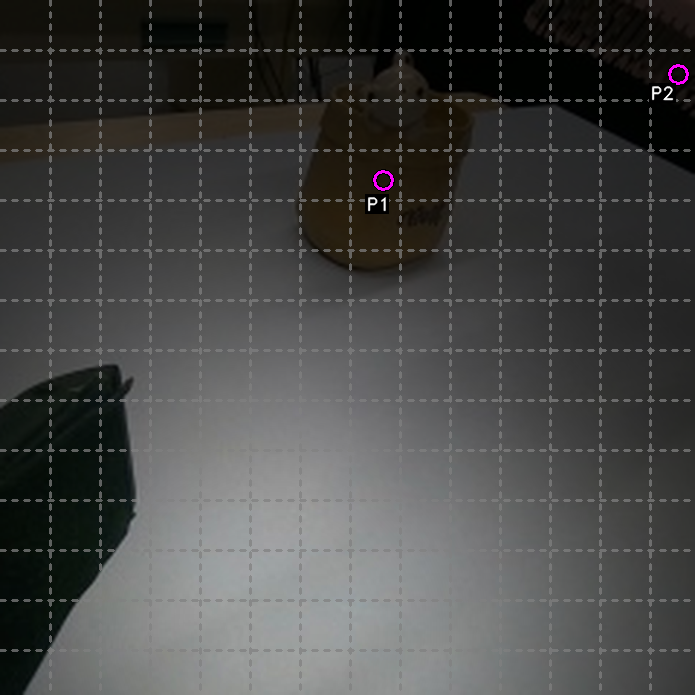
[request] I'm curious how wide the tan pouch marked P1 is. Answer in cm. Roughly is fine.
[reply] The tan pouch marked P1: about 7cm.
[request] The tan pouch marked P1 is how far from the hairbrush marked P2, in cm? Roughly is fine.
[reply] About 13cm apart.
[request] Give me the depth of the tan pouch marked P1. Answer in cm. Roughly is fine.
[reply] Around 30cm.
